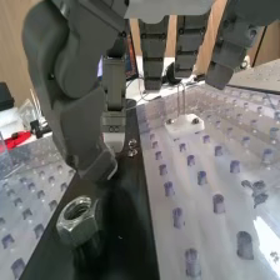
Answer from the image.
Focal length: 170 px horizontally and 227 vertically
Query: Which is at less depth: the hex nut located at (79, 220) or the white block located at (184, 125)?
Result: the hex nut
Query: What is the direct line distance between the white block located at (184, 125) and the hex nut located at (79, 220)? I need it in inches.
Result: 5.6 in
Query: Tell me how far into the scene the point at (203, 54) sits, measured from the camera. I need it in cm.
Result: 237.1 cm
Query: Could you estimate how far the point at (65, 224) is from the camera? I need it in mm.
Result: 74 mm
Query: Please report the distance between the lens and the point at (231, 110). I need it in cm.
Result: 20.8 cm
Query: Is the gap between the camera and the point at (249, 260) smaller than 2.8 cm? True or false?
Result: false
